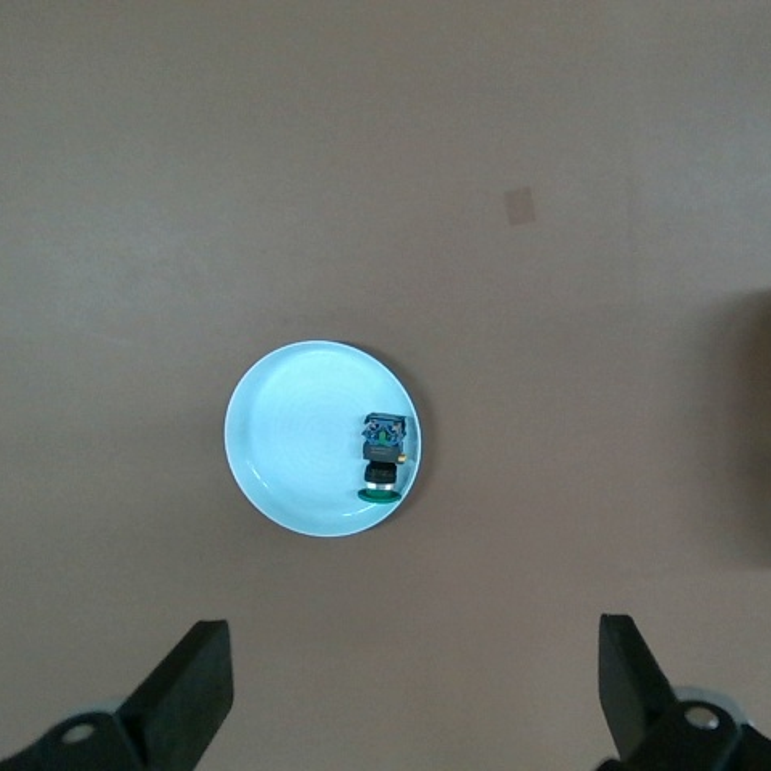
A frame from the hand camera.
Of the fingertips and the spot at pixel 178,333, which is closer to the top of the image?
The spot at pixel 178,333
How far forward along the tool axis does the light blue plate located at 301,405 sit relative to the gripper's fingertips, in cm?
42.4 centimetres
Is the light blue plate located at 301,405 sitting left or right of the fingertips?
Left
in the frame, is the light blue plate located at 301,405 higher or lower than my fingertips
Higher
